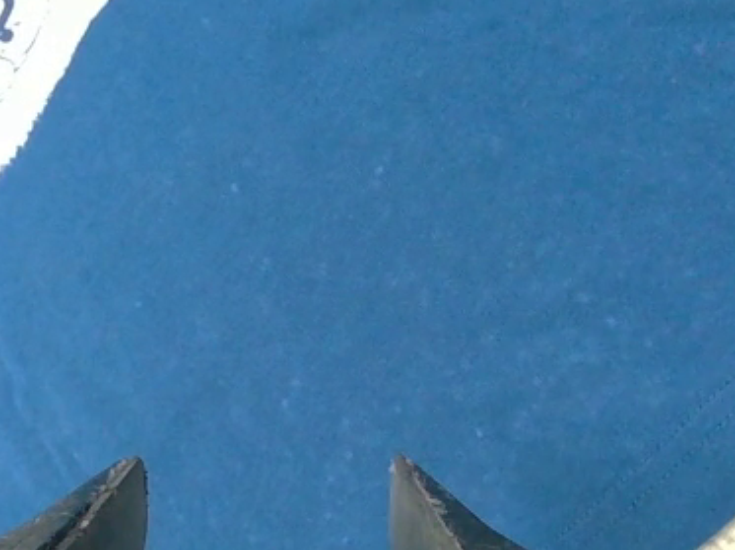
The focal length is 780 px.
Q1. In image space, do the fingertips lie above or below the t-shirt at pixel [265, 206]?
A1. below

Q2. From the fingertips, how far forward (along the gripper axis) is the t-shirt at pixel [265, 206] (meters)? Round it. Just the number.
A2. 0.13

